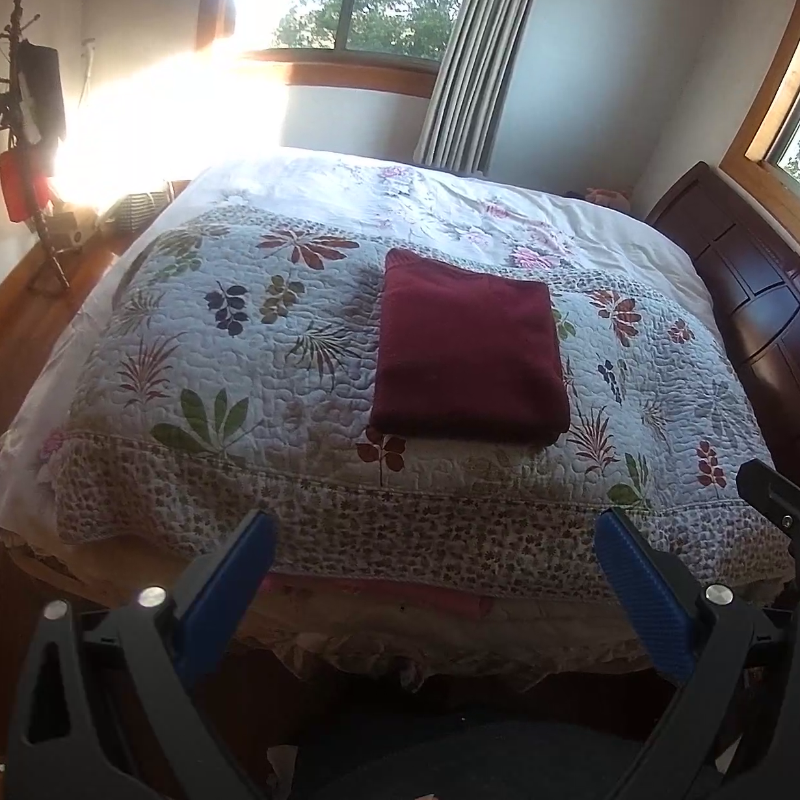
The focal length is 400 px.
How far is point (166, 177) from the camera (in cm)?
178.7
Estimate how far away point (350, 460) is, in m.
0.46
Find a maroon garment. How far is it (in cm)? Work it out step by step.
Position in the image: (467, 365)
Opposite edges: (377, 357), (565, 384)
Span in the image = sqrt((565 - 377)**2 + (384 - 357)**2) = 190 px
Actual span ~ 23.2 cm
Distance from the camera = focal length * actual span / span in the image = 400 * 23.2 / 190 = 48.8 cm
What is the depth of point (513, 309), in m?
0.53
